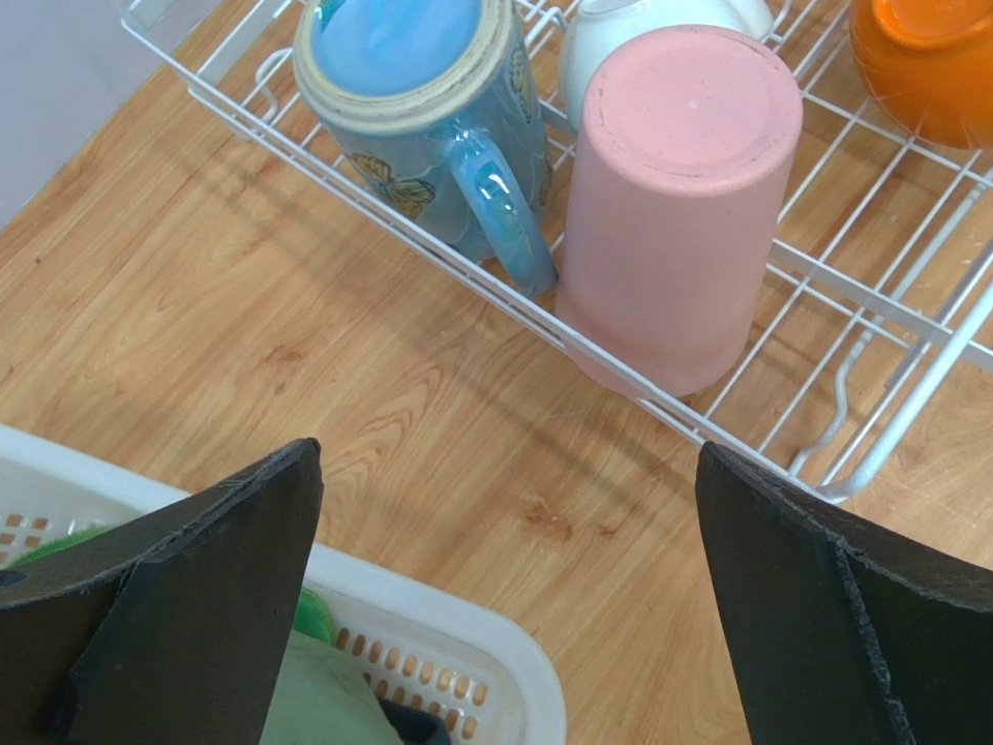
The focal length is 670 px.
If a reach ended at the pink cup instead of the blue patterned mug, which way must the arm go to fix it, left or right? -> left
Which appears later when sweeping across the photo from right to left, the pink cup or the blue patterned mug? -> the blue patterned mug
